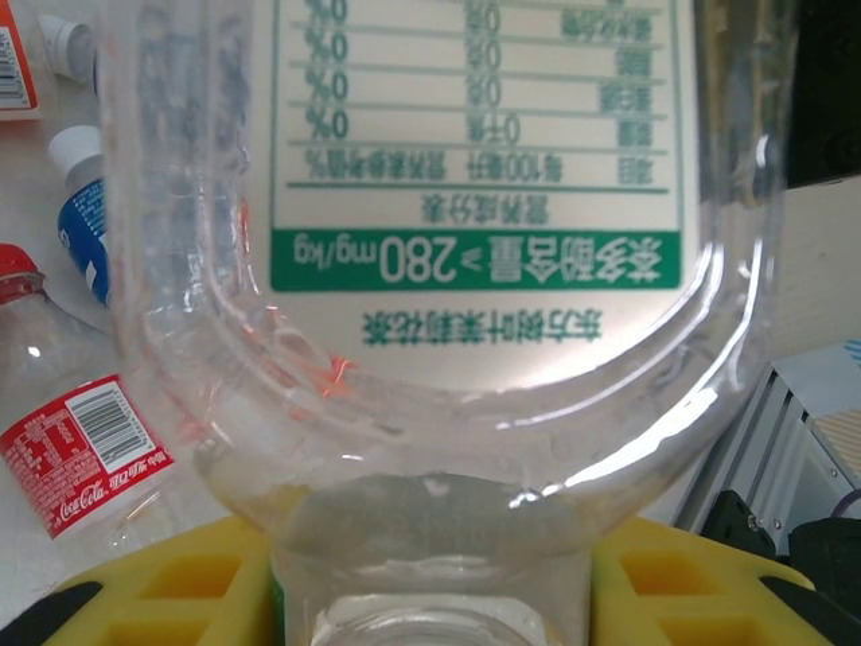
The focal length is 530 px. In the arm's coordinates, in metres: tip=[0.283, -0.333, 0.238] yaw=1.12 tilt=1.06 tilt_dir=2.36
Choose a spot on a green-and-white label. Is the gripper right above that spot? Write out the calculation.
Green-and-white label: at (476, 198)
Where the gripper would land: (427, 524)
Offset right in the picture ≈ -0.022 m, after correcting for the viewing angle (in raw pixels, the point is right of the landing spot)
Offset up in the picture ≈ 0.025 m
Picture right, in the arm's axes = (cos(yaw), sin(yaw)) = (cos(1.12), sin(1.12)) = (0.436, 0.900)
Picture up, in the arm's axes = (-sin(yaw), cos(yaw)) = (-0.900, 0.436)
Move = offset right · picture right + offset up · picture up = -0.022 · (0.436, 0.900) + 0.025 · (-0.900, 0.436) = (-0.032, -0.009) m
Goal = tip + move = (0.283, -0.333) + (-0.032, -0.009) = (0.251, -0.342) m
Distance to move = √((-0.032)² + (-0.009)²) = 0.033 m
Lined up (within 0.02 m)? 0.033 ≥ 0.02, so no
